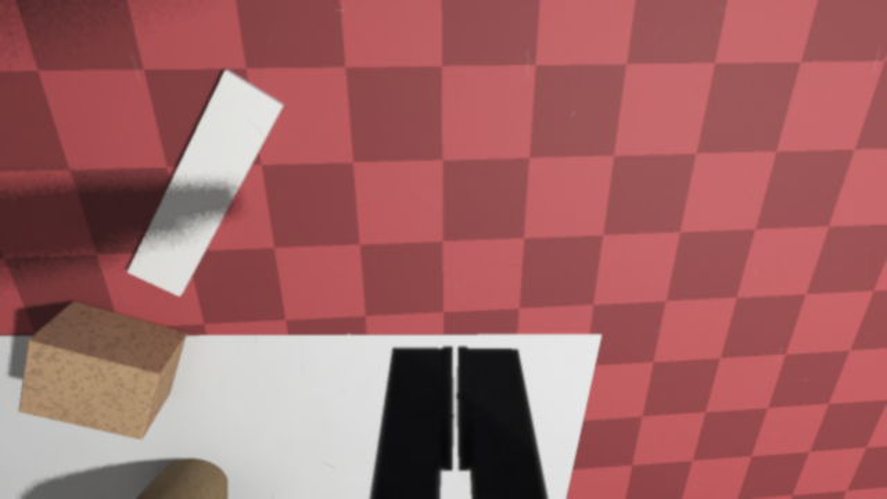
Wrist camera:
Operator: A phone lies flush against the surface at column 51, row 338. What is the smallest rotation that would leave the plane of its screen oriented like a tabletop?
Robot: about 89 degrees
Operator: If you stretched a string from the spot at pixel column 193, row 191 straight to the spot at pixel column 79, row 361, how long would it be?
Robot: about 10 centimetres
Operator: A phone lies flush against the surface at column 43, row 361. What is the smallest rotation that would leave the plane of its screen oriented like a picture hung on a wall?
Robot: about 90 degrees
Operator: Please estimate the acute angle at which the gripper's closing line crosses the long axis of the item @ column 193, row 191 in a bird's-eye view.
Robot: about 56 degrees
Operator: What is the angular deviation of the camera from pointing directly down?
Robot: about 25 degrees
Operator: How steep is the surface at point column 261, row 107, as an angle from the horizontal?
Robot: about 0 degrees
